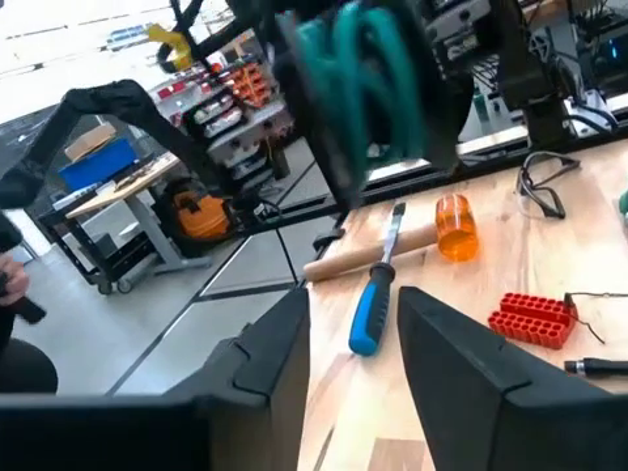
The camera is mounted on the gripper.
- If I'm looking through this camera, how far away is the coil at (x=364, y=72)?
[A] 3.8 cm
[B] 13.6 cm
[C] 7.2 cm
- [B]
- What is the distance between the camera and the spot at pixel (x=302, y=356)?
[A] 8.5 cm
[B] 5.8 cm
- [A]
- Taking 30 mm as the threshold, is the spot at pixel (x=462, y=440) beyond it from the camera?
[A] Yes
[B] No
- [A]
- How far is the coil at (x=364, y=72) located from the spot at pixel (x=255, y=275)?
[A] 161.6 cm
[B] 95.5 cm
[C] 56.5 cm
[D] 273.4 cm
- [D]
